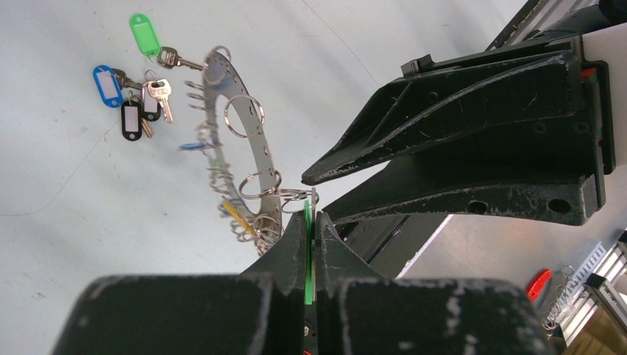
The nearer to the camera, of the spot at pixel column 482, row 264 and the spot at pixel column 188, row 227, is the spot at pixel column 188, row 227.
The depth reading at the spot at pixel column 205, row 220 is 43 cm.
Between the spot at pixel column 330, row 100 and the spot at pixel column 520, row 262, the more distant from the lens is the spot at pixel column 520, row 262.
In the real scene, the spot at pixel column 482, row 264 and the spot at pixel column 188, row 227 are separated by 51 cm, point to point.
